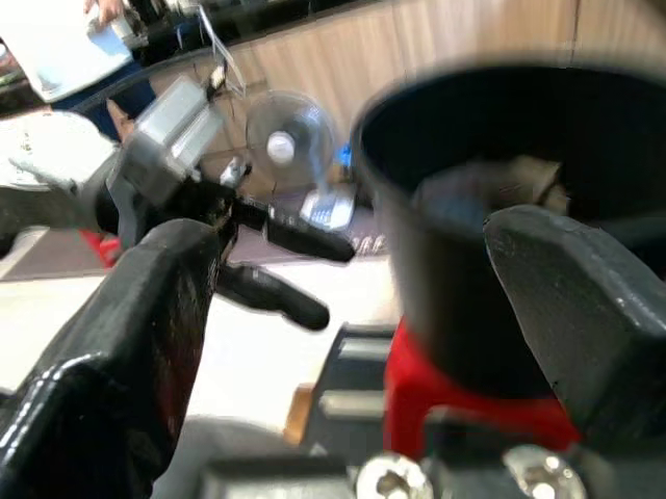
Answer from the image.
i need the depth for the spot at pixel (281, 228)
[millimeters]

The spot at pixel (281, 228) appears at a camera distance of 244 millimeters.

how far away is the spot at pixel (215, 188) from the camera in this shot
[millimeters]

The distance from the camera to the spot at pixel (215, 188) is 223 millimeters.

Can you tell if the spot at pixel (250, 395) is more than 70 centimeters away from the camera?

Yes.

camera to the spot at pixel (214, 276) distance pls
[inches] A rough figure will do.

From the viewpoint of this photo, the spot at pixel (214, 276) is 4 inches away.

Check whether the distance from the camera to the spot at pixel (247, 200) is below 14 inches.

Yes.

